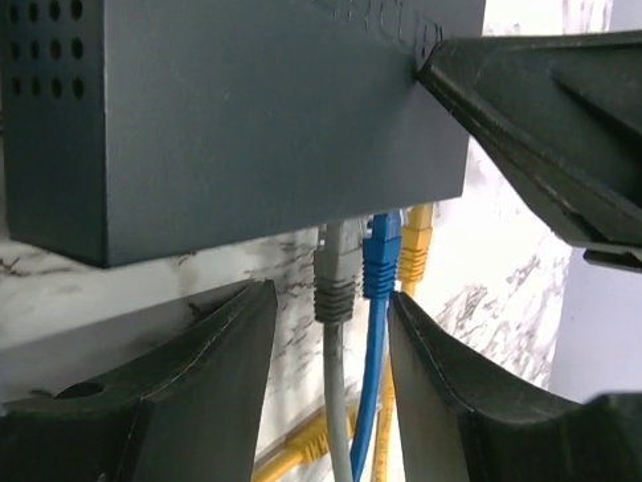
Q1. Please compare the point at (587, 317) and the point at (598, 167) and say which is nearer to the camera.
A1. the point at (598, 167)

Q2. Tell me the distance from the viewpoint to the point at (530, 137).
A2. 140mm

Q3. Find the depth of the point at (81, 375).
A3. 112mm

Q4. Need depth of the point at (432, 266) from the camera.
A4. 255mm

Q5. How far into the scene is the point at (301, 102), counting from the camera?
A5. 103mm

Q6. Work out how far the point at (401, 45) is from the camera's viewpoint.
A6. 136mm

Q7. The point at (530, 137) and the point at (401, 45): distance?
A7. 43mm

